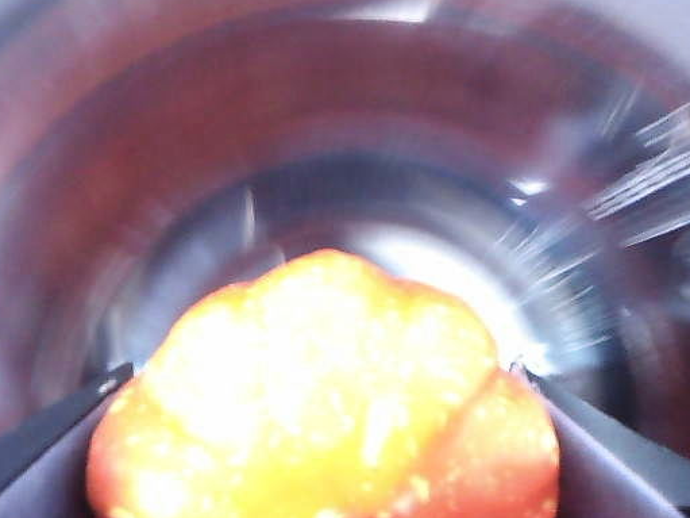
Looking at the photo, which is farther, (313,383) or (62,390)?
(62,390)

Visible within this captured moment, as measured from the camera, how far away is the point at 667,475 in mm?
89

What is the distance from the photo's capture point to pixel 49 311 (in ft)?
0.490

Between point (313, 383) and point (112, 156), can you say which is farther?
point (112, 156)

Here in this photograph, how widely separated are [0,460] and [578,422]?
0.091 m

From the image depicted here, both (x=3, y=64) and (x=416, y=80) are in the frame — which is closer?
(x=3, y=64)

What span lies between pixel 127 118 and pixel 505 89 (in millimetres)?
100

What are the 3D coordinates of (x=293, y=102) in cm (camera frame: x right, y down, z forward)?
(-1.4, -4.3, 16.6)

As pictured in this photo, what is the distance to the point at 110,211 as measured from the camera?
0.156 m

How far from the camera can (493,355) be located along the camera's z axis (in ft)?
0.315

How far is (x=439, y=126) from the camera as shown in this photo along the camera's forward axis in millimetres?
181

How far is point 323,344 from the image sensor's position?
0.088 meters

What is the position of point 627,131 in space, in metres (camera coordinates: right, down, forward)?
(0.074, -0.033, 0.163)

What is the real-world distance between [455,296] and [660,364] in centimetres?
11.4

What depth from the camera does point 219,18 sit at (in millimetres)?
145

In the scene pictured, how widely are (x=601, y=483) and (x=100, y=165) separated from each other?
128 mm

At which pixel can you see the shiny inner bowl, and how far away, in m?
(285, 114), 0.168 m

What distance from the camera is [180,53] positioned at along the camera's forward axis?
0.147 metres

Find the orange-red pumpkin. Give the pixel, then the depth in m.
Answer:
(327, 426), 0.083 m
